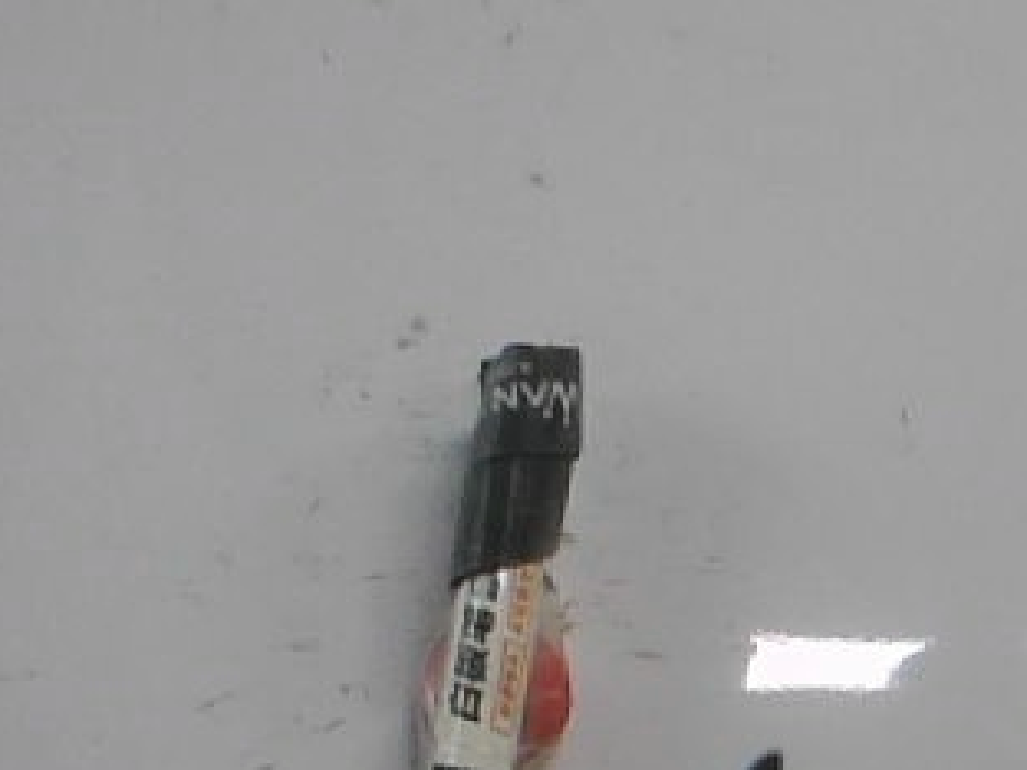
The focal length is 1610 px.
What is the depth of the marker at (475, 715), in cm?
30.3
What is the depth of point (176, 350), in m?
0.33
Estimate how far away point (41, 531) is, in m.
0.33
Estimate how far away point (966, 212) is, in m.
0.34
